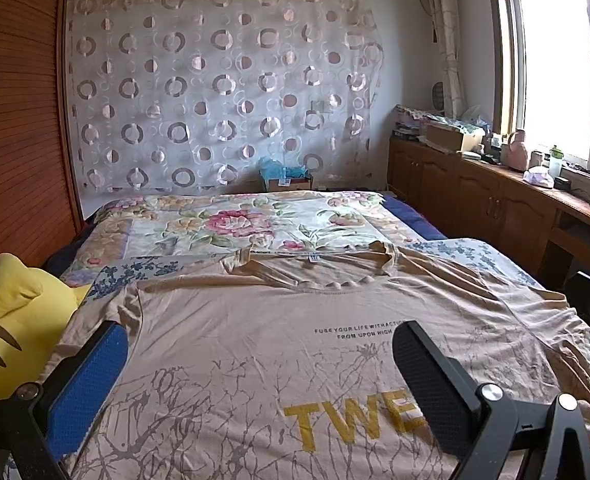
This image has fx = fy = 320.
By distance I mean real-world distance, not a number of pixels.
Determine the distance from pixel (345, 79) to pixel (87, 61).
Approximately 179.3 cm

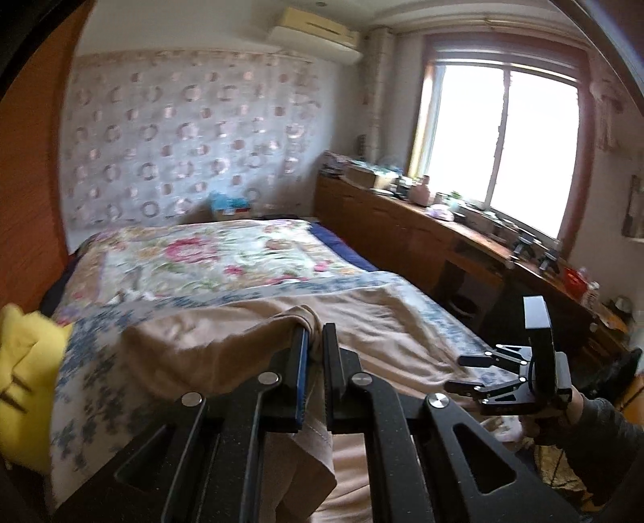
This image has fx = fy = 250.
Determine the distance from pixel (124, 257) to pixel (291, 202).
Approximately 164.4 cm

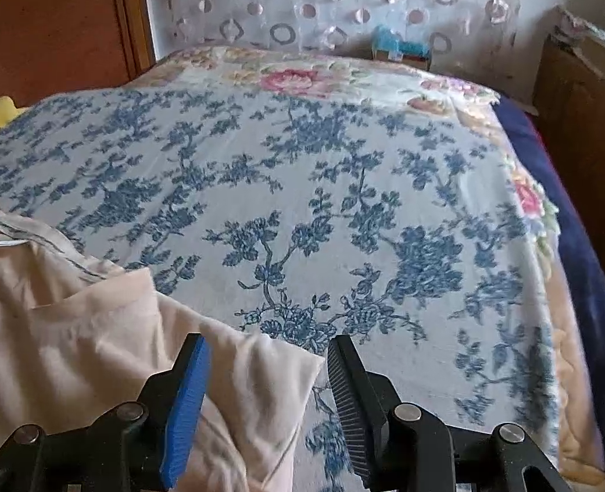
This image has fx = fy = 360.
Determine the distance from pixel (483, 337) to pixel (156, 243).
Approximately 21.7 cm

